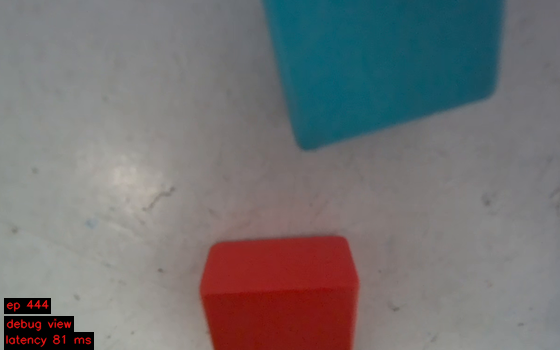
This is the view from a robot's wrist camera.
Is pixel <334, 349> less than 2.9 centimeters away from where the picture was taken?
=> No
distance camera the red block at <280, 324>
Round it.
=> 6 centimeters
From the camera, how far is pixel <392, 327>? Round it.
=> 8 centimeters
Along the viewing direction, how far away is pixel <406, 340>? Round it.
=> 9 centimeters
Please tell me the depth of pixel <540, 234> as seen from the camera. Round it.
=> 7 centimeters
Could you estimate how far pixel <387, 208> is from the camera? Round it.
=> 7 centimeters
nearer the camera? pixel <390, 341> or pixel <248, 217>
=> Pixel <248, 217>
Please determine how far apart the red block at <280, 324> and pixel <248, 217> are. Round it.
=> 2 centimeters
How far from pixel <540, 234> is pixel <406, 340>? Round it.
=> 4 centimeters
